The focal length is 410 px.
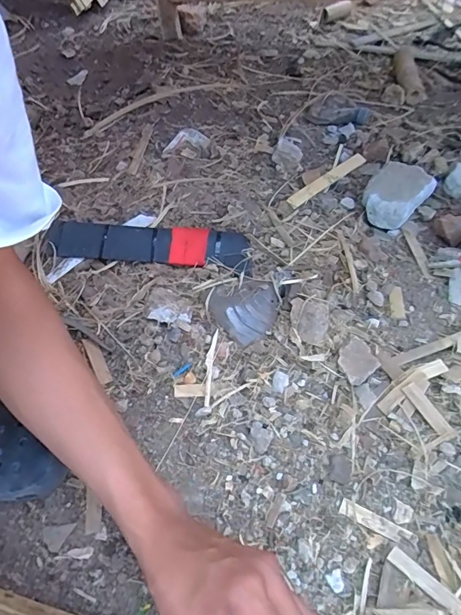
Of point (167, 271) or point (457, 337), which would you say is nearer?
point (457, 337)

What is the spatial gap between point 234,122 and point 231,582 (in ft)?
2.530

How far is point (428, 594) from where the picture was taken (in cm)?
33.1

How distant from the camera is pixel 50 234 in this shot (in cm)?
60.3

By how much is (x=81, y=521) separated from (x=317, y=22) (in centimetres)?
123.2

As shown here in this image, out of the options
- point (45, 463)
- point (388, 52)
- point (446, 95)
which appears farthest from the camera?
point (388, 52)

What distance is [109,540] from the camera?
379 mm

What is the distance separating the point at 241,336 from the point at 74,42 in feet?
3.336

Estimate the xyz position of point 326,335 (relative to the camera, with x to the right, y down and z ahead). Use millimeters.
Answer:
(114, 33, 482)

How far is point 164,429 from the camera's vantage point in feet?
1.450

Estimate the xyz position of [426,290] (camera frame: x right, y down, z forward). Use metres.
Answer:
(0.264, -0.023, 0.548)

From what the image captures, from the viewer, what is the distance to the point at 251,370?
1.565 ft

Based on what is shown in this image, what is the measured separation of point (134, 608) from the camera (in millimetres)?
345

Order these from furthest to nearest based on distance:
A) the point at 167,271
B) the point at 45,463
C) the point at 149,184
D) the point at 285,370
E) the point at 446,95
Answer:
the point at 446,95 > the point at 149,184 > the point at 167,271 > the point at 285,370 > the point at 45,463

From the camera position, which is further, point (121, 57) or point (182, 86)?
point (121, 57)

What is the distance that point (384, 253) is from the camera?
59.2 centimetres

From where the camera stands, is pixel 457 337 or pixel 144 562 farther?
pixel 457 337

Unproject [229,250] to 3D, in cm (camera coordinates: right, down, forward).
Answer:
(-0.1, -7.9, 56.5)

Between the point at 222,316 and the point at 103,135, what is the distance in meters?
0.519

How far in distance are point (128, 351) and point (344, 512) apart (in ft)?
0.969

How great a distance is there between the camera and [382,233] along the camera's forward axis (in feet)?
2.037

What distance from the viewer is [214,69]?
942 mm

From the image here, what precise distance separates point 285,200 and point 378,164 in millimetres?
190
